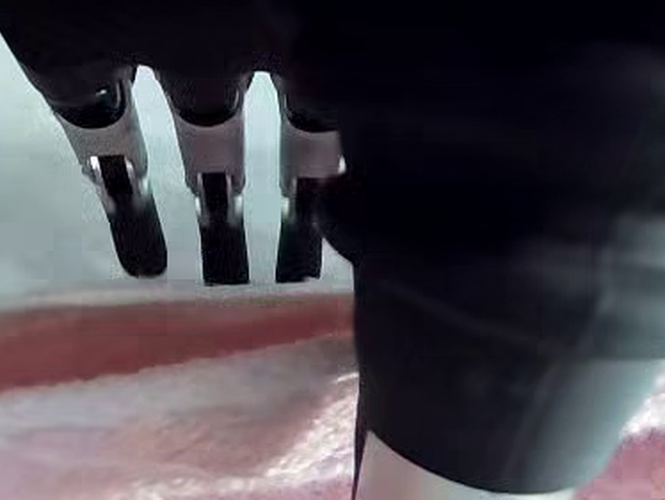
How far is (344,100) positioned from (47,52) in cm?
5.1

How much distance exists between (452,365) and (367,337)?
0.013 meters

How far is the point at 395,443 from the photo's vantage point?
0.067 m

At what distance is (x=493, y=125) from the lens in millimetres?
53

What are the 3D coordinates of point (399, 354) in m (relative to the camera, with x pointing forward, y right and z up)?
(0.064, 0.008, -0.013)

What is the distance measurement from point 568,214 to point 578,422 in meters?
0.025

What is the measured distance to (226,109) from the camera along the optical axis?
0.391ft

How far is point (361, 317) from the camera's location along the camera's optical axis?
6.9 cm

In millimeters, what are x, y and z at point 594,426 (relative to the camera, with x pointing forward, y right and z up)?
(60, 30, -20)

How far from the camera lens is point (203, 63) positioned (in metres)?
0.082

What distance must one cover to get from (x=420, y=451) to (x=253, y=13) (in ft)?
0.188

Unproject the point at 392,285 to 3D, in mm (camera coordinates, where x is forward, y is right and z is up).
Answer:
(62, 7, -4)

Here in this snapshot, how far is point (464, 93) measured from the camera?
0.053 meters

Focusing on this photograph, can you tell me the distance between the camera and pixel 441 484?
0.063m

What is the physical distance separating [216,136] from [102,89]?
1.14 inches

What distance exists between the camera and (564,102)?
5.0 cm

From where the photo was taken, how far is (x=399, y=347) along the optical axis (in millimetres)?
64

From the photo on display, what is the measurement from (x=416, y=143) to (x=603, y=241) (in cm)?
2.1
